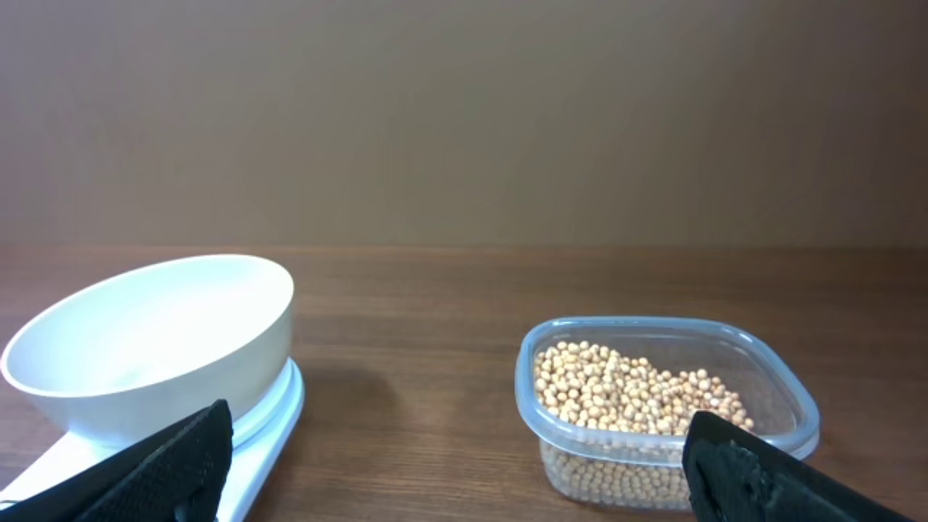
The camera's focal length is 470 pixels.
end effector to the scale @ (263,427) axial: 16.5 centimeters
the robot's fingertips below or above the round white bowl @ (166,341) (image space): below
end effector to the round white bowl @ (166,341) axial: 23.5 centimeters
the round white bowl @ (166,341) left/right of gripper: left
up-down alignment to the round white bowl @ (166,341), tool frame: 14.0 centimeters down
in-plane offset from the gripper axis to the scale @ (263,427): 13.2 centimeters left / 16.0 centimeters down
